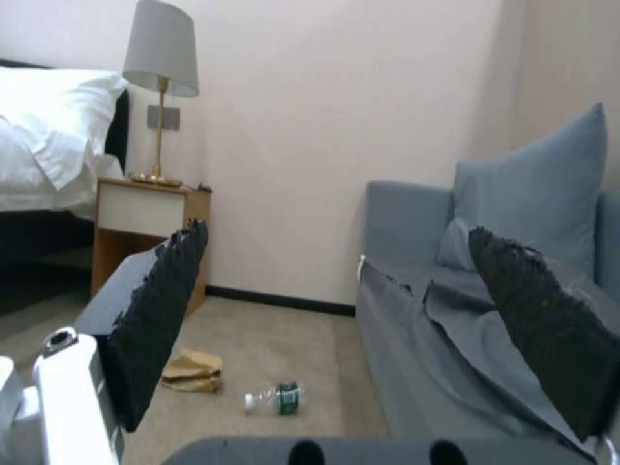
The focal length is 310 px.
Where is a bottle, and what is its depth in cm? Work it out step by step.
Position in the image: (281, 399)
Edge pixels: (245, 401), (303, 397)
Span in the image = sqrt((303 - 245)^2 + (401 - 397)^2) = 58 px
Actual span: about 16.4 cm
Distance from the camera = focal length * actual span / span in the image = 310 * 16.4 / 58 = 87.7 cm
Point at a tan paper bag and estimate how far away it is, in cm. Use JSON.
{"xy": [192, 372], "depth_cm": 93.2}
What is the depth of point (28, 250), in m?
1.124
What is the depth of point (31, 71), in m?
1.555
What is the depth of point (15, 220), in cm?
105.9
